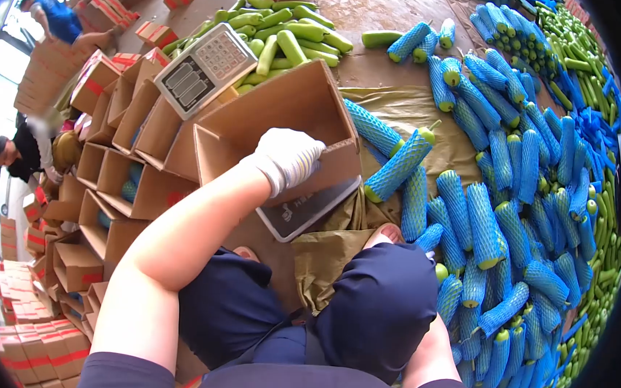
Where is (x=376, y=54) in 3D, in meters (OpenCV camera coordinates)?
(0.276, -0.552, 0.739)

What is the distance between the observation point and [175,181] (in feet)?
1.874

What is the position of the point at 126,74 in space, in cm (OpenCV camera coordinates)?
(-79.0, -52.0, 61.7)

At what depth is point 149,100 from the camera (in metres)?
0.662

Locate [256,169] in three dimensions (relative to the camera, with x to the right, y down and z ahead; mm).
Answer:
(-62, -28, 249)

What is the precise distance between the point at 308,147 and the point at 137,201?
518mm

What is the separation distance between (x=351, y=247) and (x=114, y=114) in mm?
1089

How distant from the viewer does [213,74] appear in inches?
17.22

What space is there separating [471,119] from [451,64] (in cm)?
20.1

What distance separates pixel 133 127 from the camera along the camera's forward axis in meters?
0.633

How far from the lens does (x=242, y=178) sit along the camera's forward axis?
0.784 ft

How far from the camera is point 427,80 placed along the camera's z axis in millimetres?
692

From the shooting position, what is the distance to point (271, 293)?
1.366 ft

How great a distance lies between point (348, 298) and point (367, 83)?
2.381ft

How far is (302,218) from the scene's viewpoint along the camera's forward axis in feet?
1.994

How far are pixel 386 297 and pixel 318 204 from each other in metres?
0.403

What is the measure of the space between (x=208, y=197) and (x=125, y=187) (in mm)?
703

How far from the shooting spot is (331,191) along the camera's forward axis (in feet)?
2.005
